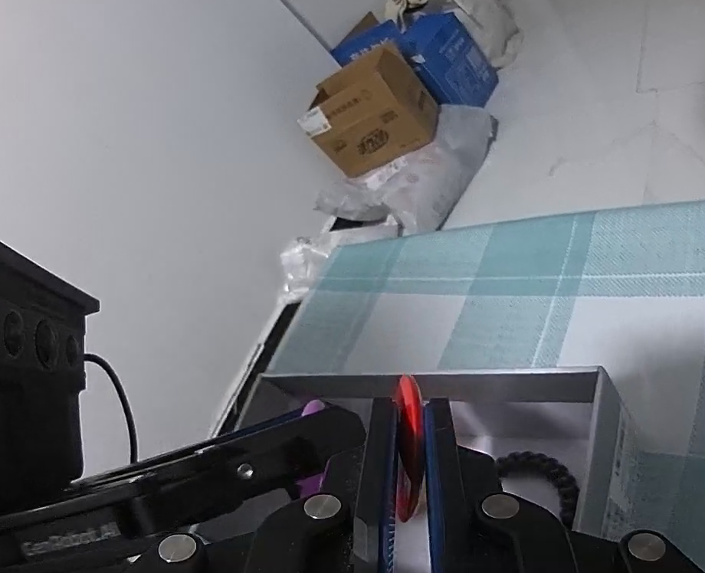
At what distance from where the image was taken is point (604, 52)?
3.410 feet

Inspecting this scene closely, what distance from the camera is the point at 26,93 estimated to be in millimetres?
748

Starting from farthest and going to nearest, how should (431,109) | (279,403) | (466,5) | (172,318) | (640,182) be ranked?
1. (466,5)
2. (431,109)
3. (172,318)
4. (640,182)
5. (279,403)

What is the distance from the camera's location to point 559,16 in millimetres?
1329

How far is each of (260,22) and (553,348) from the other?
119.0 cm

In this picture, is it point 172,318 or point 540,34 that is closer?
point 172,318

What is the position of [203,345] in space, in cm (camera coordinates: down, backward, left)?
(13.4, -104.5, 34.4)

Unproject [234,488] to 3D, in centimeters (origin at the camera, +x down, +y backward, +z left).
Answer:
(5.7, -12.3, 3.5)

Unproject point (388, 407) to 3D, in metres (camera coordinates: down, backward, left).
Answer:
(0.030, -0.112, -0.009)

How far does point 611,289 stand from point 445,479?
0.543 ft

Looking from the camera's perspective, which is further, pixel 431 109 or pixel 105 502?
pixel 431 109

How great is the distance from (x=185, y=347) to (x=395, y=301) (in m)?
0.821

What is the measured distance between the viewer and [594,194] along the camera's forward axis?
2.607 feet

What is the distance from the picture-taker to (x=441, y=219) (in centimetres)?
103.3

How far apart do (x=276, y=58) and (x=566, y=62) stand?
79.7 centimetres

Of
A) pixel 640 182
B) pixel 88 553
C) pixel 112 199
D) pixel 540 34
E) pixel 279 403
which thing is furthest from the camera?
pixel 540 34

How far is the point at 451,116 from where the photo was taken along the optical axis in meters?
1.107

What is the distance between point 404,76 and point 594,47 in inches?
22.77

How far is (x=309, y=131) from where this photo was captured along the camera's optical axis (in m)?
1.099

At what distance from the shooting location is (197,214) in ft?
3.358

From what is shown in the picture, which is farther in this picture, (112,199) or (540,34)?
(540,34)

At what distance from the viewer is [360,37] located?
1160 mm

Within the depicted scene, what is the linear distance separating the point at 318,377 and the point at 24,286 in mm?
136
